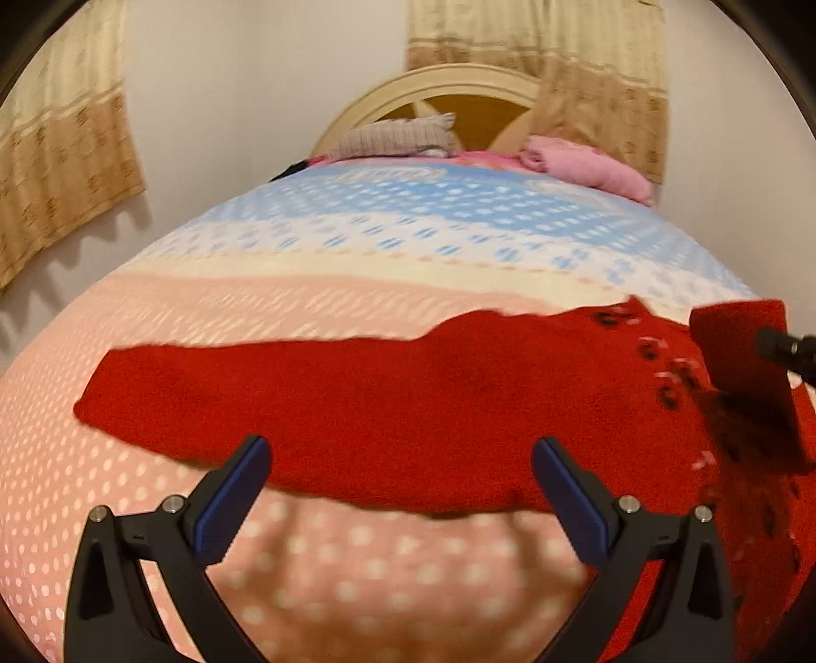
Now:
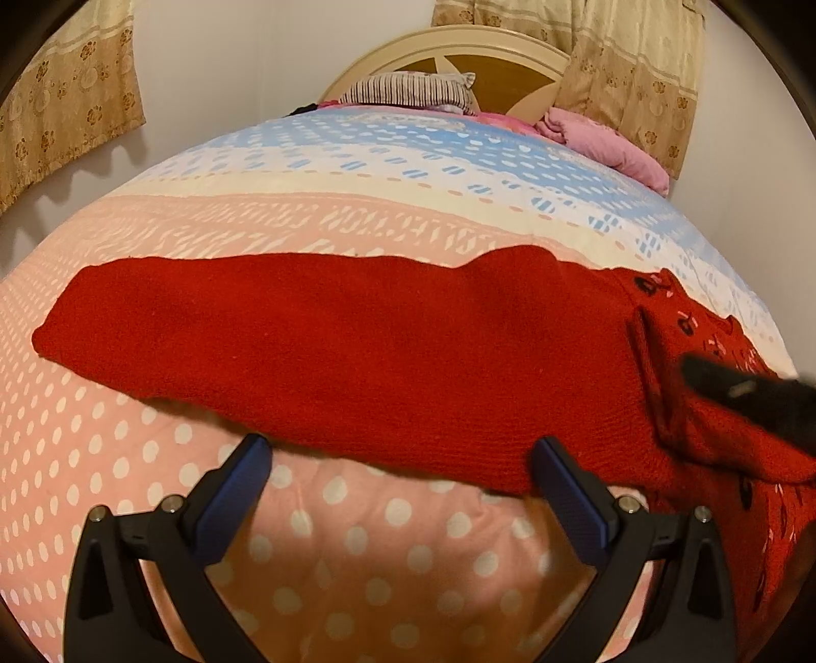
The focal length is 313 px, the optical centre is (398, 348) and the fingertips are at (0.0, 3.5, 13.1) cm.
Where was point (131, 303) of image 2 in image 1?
[156, 382]
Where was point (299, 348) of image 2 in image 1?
[298, 417]
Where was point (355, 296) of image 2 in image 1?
[336, 373]
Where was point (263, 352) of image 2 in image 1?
[269, 421]
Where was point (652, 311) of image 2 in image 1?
[613, 344]
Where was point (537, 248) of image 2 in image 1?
[488, 311]
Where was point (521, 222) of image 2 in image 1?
[485, 279]
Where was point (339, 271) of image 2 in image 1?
[322, 352]
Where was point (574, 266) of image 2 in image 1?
[531, 318]
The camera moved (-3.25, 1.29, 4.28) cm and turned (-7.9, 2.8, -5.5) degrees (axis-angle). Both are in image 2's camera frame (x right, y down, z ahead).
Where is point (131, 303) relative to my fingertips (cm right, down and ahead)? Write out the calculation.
Match in image 1: (156, 382)
Lens distortion: too large to triangulate
Depth by eye ≈ 13.7 cm
Right of the camera ≈ -16.1 cm
Down from the camera ≈ -2.7 cm
Offset = (right, down, depth) - fingertips = (-16.1, -2.7, 13.7) - (0.0, 3.5, 13.1) = (-16.1, -6.2, 0.6) cm
Between the fingers? no
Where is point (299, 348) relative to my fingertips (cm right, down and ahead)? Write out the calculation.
Match in image 1: (298, 417)
Lens distortion: too large to triangulate
Depth by eye ≈ 13.1 cm
Right of the camera ≈ -4.3 cm
Down from the camera ≈ 0.0 cm
Offset = (right, down, depth) - fingertips = (-4.3, 0.0, 13.1) - (0.0, 3.5, 13.1) = (-4.3, -3.5, 0.0) cm
Between the fingers? no
